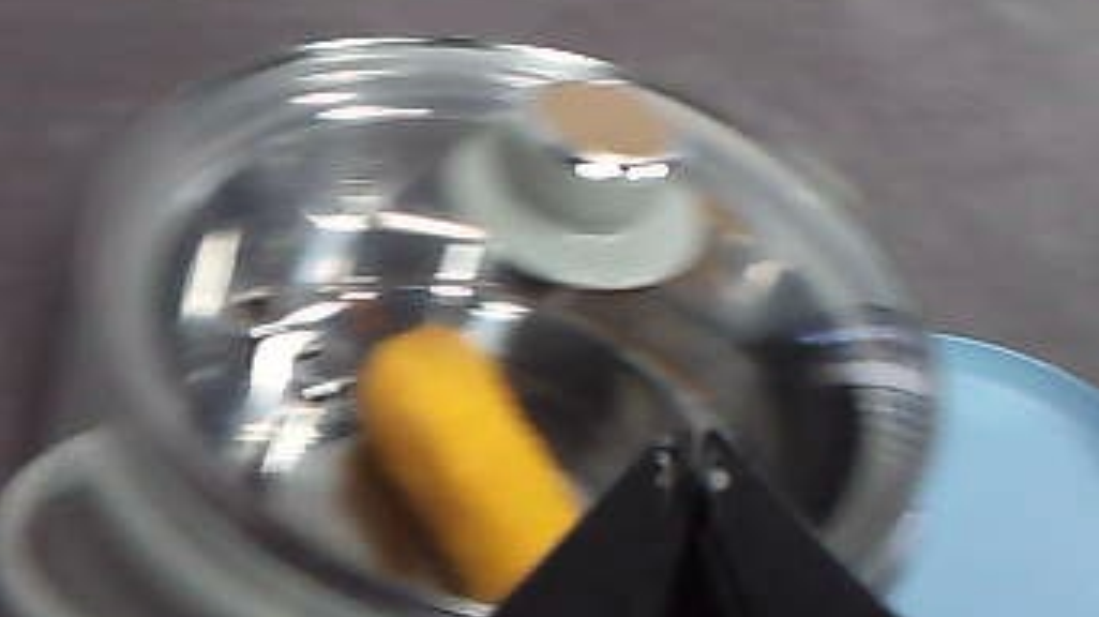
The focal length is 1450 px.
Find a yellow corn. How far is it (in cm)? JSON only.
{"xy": [464, 454], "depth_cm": 44.5}
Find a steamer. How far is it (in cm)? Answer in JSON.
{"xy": [281, 281], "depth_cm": 45.6}
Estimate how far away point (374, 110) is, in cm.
46.5
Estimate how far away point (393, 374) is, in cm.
46.1
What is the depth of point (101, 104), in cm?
63.6
